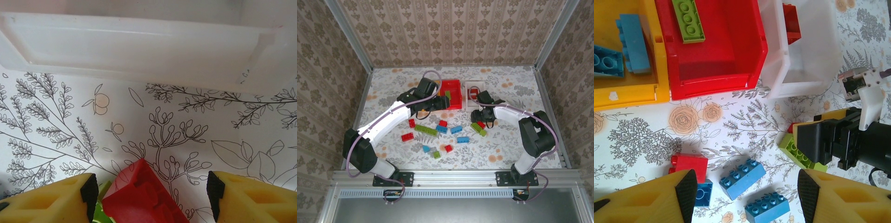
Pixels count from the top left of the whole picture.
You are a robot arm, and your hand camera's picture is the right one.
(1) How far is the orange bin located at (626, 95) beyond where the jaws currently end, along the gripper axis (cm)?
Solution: 11.2 cm
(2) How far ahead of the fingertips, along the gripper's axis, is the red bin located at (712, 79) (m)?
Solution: 0.155 m
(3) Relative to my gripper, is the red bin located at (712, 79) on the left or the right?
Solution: left
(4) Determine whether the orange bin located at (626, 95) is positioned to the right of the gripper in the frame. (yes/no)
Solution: no
